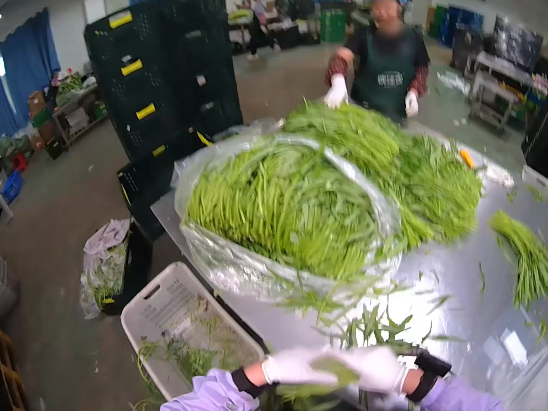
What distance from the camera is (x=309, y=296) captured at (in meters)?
0.654

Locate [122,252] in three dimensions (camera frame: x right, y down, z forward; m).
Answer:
(-1.058, 0.316, 1.509)

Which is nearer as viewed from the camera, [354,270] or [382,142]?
[354,270]

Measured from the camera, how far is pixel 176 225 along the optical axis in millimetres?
909

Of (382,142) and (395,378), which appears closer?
(395,378)

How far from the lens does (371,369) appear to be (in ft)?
1.088

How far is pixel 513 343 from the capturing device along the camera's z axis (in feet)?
1.351

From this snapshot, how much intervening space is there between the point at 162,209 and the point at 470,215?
3.860 ft

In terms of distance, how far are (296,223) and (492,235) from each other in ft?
2.414

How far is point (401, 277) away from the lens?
2.188 ft

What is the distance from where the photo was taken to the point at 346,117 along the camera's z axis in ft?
3.013

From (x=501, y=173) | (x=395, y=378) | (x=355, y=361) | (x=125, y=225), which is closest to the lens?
(x=395, y=378)

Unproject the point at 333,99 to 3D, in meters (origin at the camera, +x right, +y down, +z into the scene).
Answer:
(0.243, -0.458, 1.007)

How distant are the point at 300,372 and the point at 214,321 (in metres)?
0.919

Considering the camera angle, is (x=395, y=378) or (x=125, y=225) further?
(x=125, y=225)

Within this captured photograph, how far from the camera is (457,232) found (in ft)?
2.316

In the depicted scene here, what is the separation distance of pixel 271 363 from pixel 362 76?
1.468 metres

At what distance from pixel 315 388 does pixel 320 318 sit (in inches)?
11.19

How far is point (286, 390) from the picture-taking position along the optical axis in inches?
15.21

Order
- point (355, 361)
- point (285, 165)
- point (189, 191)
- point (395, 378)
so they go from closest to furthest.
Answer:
point (395, 378) < point (355, 361) < point (285, 165) < point (189, 191)

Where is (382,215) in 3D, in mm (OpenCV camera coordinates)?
(331, 32, 730)

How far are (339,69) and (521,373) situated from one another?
57.31 inches

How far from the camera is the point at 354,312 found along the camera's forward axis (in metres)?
0.627
